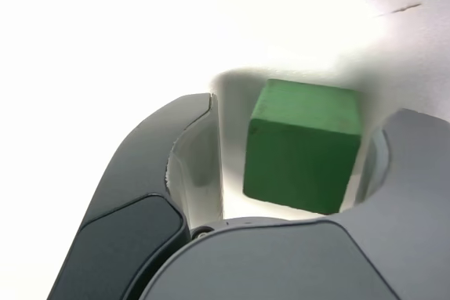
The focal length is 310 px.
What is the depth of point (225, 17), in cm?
13.4
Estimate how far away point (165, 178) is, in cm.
7.8
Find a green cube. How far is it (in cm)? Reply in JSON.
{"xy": [303, 144], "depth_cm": 10.8}
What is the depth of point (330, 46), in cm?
12.7
